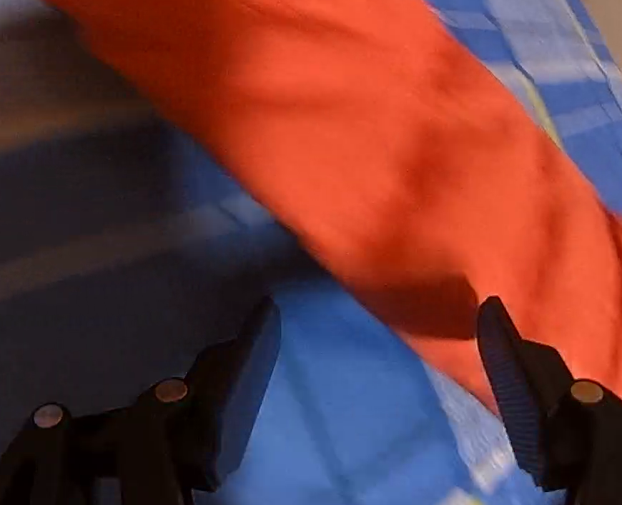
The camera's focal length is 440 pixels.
1. What's the camera depth reading for the blue sheet at <92, 221>? I need it in inches.
~4.3 inches
2. Of the point at <608, 199> and the point at <510, 476>, which lies nearer to the camera?
the point at <510, 476>
3. Estimate how far from the lens the point at <102, 141> is. I need it in inches.
~4.5 inches
4. How much distance separates the camera from the point at <458, 293>? I need it in inches.
~5.2 inches
5. I need the actual distance from the point at <460, 443> to the blue sheet at <92, 221>, not the on-screen one. I need it in inches.
~5.7 inches
6. Say the depth of the point at <509, 66>. I need it in inches.
~8.9 inches
7. what is distance of the point at <568, 285> to the camera
I need it in inches.
~6.3 inches
8. Are the camera and the point at <460, 443> separated by more than 3 inches? True or false?
true
